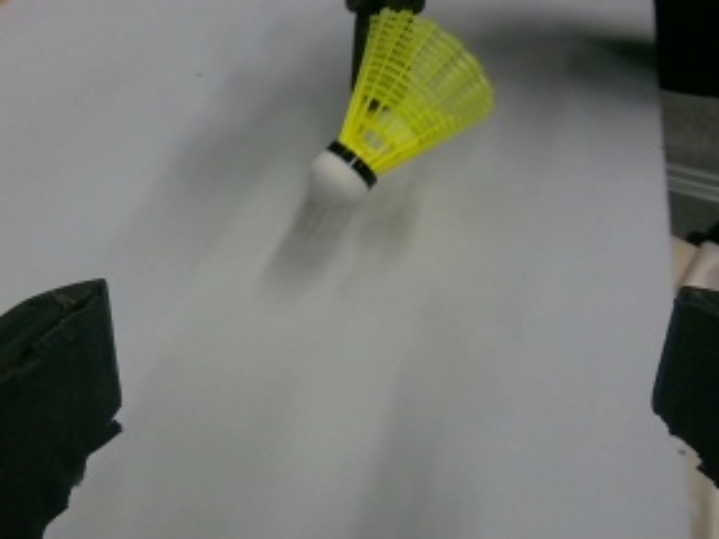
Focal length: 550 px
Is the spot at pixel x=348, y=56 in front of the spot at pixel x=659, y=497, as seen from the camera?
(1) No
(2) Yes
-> 1
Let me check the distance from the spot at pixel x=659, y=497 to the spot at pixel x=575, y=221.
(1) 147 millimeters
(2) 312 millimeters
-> 1
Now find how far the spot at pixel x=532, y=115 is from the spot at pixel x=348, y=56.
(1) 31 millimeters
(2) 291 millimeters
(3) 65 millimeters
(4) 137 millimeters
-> 4
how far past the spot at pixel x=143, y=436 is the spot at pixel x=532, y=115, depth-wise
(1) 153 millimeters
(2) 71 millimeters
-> 1
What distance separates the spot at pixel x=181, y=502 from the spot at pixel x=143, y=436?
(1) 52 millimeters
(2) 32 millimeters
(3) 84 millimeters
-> 2
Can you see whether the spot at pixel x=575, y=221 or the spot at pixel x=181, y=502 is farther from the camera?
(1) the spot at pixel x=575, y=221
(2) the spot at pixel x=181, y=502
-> 1
